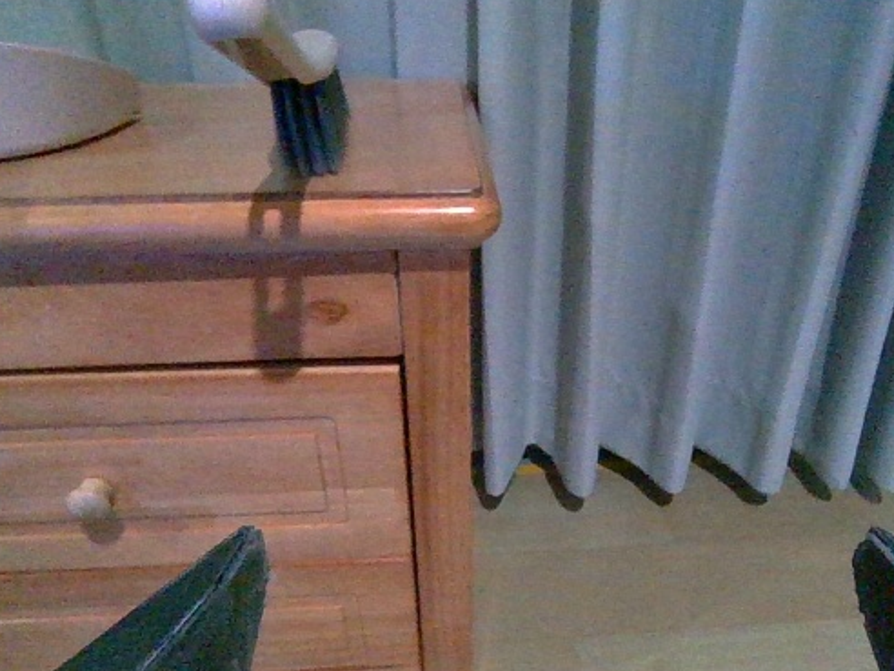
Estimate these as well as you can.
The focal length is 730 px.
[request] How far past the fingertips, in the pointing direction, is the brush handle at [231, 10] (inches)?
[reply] 10.1 in
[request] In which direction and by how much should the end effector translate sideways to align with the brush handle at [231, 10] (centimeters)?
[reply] left: 11.7 cm
